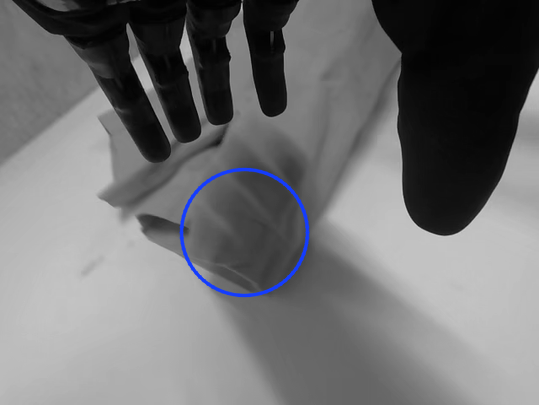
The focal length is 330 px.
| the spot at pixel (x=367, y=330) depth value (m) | 0.193 |
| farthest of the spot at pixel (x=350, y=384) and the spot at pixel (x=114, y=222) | spot at pixel (x=114, y=222) |
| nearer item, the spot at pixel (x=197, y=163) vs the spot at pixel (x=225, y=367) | spot at pixel (x=225, y=367) |
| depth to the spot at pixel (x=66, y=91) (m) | 0.737 |
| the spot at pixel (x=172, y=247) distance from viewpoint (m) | 0.288 |
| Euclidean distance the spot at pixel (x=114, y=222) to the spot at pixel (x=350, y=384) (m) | 0.296 |
